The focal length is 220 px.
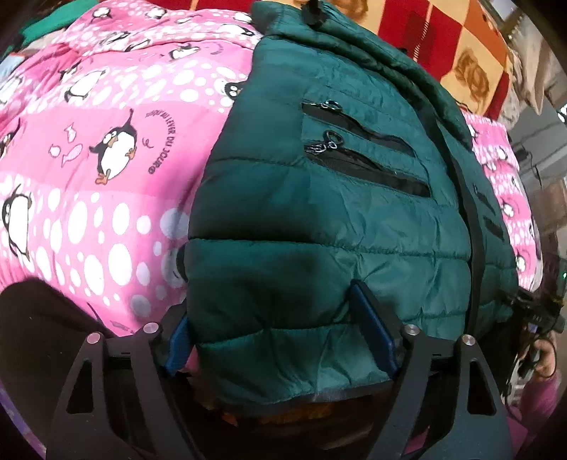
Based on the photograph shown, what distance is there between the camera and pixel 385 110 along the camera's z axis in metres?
0.173

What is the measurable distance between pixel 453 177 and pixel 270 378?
9.00 inches

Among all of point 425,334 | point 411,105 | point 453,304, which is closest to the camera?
point 425,334

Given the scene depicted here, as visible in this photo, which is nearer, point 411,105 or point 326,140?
point 326,140

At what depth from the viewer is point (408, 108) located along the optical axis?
0.683ft

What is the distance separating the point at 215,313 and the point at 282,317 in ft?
0.094

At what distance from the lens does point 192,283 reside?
0.085 meters

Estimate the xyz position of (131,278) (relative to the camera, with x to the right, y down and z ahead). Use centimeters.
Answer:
(-8.2, 2.5, 9.8)

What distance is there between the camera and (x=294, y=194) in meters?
0.103

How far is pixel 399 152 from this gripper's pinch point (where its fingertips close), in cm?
14.1

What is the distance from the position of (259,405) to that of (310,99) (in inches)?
7.36

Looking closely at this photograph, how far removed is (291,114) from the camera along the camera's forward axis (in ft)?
0.398

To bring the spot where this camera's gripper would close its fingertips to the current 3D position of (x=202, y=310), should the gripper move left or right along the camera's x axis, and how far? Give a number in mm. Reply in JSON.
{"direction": "left", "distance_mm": 32}

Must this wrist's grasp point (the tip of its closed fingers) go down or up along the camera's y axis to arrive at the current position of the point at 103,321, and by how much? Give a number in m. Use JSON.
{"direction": "down", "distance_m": 0.021}

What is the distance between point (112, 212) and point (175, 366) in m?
0.091

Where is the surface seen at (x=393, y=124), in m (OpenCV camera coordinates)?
(0.105, -0.101, 0.167)

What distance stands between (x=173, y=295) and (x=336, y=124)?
14.9 centimetres

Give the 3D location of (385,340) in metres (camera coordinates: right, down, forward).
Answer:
(0.039, 0.041, 0.068)

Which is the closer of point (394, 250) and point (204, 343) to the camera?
point (204, 343)

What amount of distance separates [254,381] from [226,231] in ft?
0.227

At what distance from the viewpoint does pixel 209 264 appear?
8.7 cm

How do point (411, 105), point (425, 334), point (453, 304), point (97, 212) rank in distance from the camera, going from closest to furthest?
point (425, 334)
point (97, 212)
point (453, 304)
point (411, 105)

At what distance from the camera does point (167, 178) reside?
108mm

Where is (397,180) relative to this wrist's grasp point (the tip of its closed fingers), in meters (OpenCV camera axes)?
(0.082, -0.071, 0.004)

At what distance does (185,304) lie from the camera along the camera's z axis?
0.091m

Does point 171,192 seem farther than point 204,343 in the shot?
Yes

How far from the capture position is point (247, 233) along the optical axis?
3.67 inches
